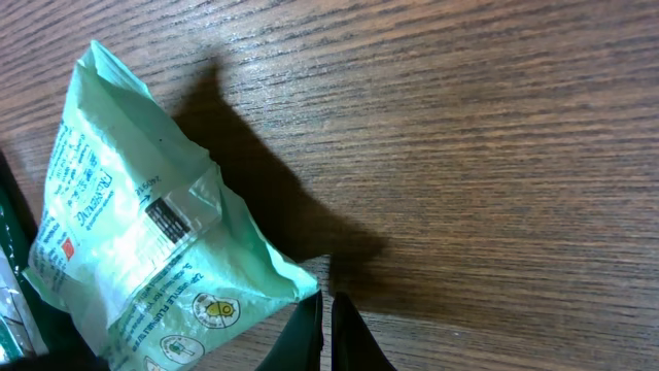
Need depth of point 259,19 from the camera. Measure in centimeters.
roughly 8.4 cm

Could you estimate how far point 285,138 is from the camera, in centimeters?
roughly 9.2 cm

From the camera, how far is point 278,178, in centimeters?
roughly 9.7 cm

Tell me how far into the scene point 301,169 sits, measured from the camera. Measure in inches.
roughly 3.7 in

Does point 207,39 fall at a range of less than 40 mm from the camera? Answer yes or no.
no

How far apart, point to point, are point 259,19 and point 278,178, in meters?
roughly 0.042 m

